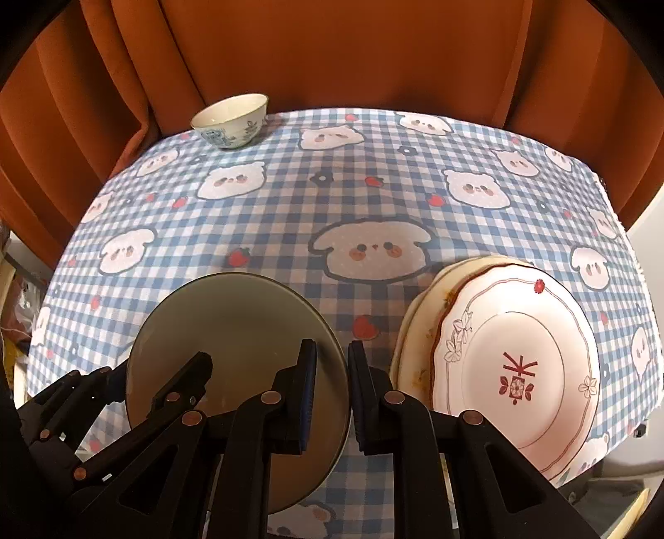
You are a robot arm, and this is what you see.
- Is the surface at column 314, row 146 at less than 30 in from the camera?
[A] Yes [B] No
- A
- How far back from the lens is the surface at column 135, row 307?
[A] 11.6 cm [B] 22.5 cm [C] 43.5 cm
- B
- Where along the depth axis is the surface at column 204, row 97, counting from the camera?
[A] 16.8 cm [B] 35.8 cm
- B
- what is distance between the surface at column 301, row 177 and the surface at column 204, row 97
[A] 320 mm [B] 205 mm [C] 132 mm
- A
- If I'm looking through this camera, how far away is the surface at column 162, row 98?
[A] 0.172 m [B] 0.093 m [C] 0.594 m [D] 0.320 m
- D
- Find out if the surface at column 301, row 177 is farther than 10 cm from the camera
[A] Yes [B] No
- A
